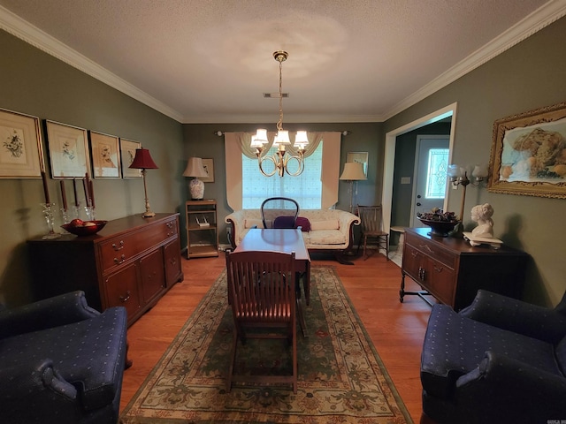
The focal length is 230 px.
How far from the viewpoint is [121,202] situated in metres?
2.77

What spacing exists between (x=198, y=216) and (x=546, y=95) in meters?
4.44

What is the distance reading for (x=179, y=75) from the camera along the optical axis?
2.57 m

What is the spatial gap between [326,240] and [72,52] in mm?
3599

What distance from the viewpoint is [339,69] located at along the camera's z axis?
7.91 feet

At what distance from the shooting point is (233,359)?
1623 millimetres

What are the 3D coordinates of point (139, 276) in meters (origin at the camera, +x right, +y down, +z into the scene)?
(-1.40, 0.63, 2.26)

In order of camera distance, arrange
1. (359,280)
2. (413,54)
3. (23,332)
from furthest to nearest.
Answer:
1. (359,280)
2. (413,54)
3. (23,332)

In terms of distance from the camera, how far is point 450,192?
257cm

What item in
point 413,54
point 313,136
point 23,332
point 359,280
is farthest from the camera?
point 313,136

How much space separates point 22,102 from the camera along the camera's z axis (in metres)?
1.72

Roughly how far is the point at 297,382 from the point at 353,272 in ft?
6.84

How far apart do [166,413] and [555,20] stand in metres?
3.48

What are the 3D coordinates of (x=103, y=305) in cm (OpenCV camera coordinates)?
(-141, 73, 183)

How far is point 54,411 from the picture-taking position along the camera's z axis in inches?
36.7

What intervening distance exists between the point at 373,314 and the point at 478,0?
257 cm

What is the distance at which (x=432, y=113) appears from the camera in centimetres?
278

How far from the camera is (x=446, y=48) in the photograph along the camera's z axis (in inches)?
78.7

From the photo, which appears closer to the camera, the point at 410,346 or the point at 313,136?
the point at 410,346

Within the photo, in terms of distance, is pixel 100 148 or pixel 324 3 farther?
pixel 100 148

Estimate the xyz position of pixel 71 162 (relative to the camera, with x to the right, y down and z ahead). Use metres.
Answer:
(-1.92, -0.45, 2.11)

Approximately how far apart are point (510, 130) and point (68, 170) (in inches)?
147

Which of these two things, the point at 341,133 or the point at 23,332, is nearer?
the point at 23,332
